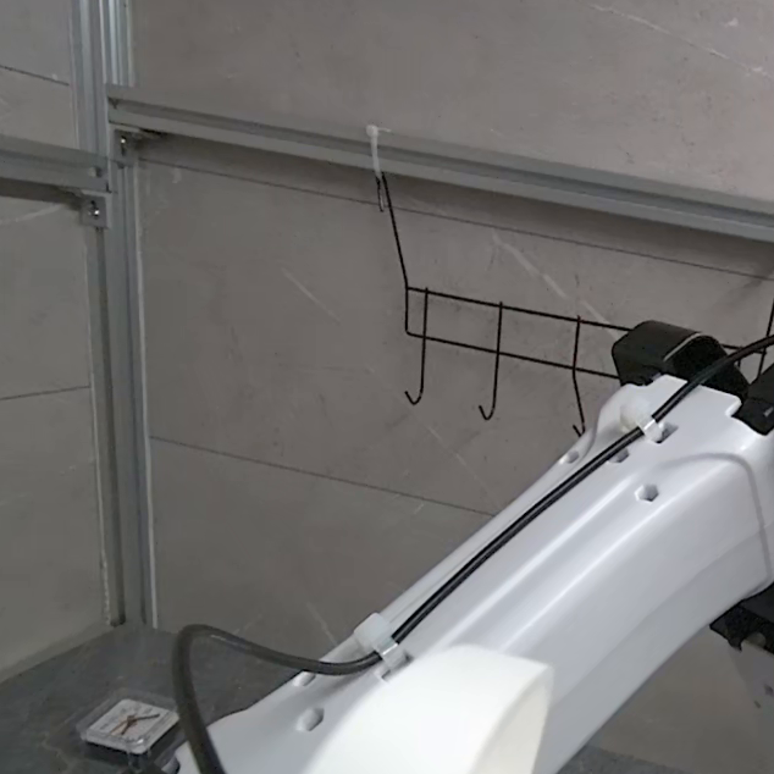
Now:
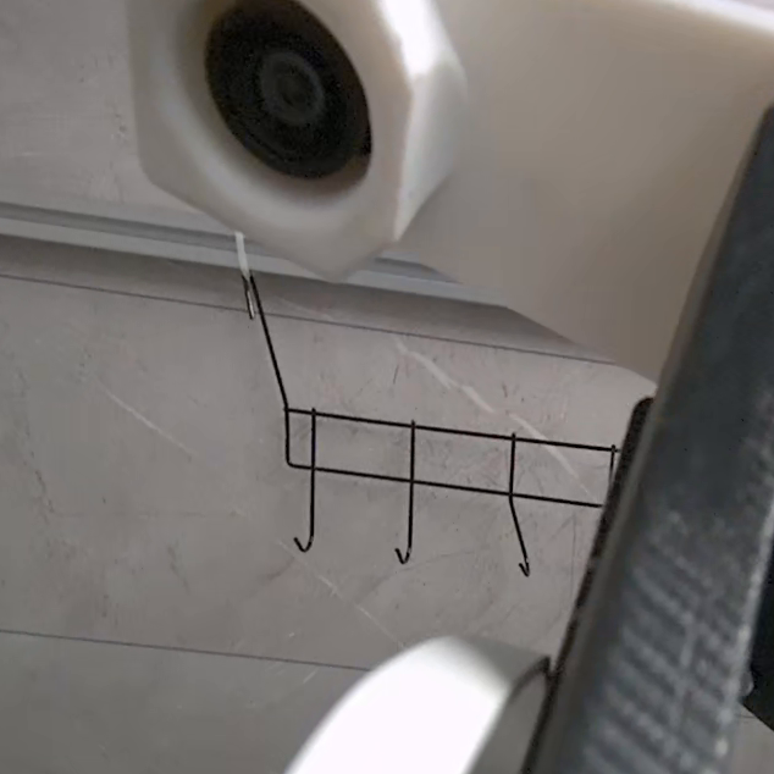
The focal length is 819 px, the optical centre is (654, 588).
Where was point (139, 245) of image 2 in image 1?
[304, 150]
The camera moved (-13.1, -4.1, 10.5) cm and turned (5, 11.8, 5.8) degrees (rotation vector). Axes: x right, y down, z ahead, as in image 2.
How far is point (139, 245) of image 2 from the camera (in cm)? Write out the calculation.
Match in image 1: (304, 150)
Lens distortion: small, but non-square pixels can throw off triangulation
Depth ~ 56.5 cm
